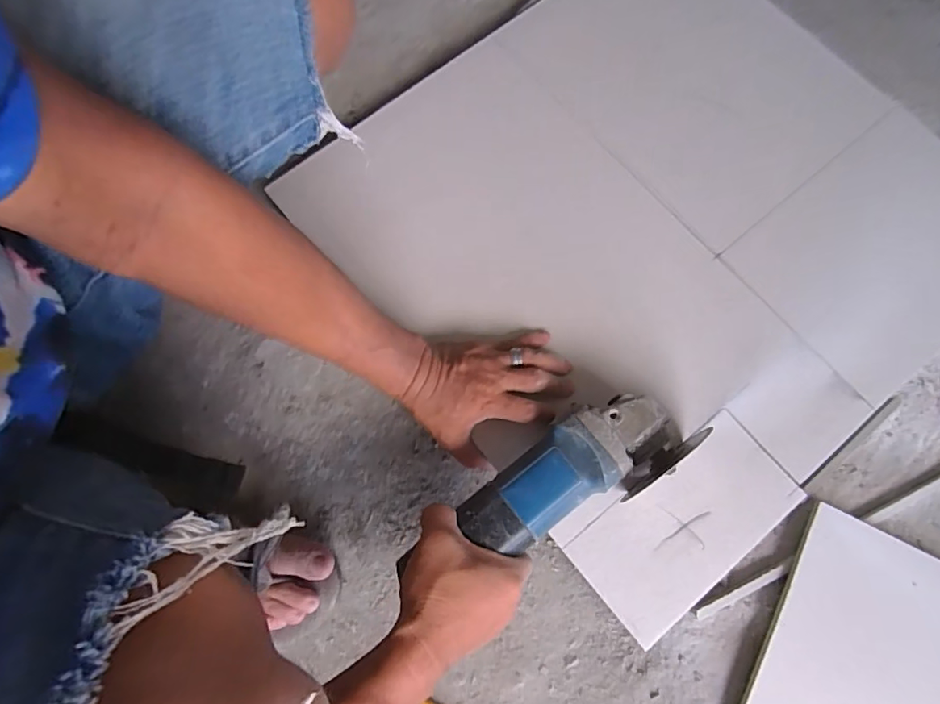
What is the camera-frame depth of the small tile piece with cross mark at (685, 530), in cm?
47.1
